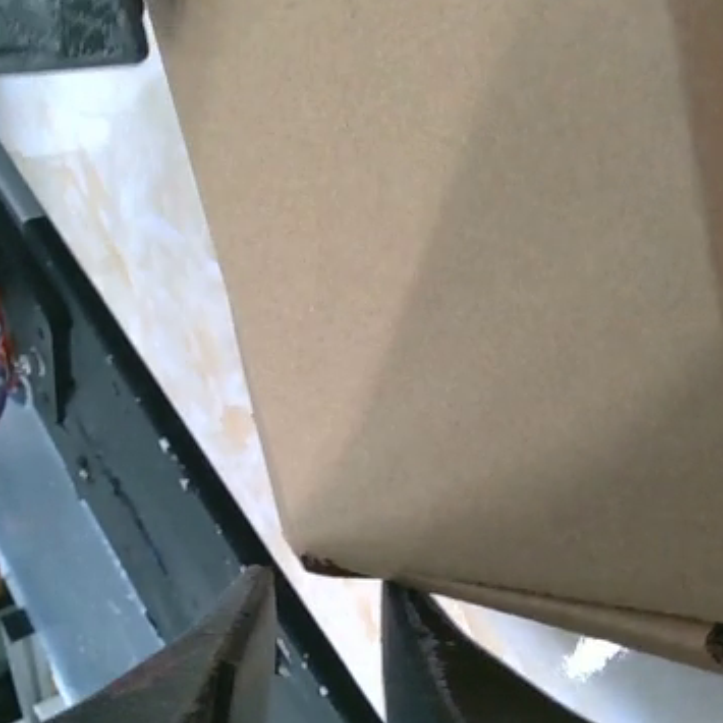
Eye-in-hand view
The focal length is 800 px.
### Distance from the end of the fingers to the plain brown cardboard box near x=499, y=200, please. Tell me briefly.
Around 8.4 cm to the plain brown cardboard box.

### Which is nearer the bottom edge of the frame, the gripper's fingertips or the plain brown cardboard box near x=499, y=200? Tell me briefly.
The gripper's fingertips are nearer the bottom of the frame than the plain brown cardboard box near x=499, y=200.

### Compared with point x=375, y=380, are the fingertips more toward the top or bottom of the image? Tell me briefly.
The fingertips are closer to the bottom edge than point x=375, y=380.

